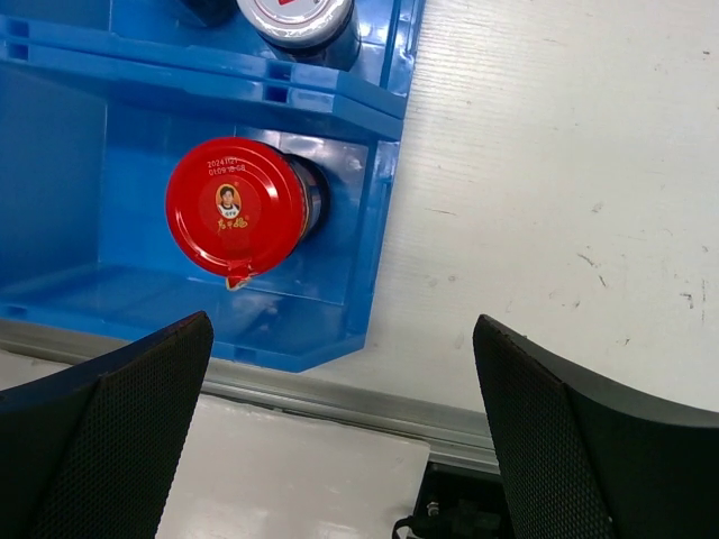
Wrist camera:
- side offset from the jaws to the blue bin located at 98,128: left 7.5 inches
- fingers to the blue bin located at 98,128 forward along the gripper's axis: 8.2 inches
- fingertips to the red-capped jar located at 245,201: 3.4 inches
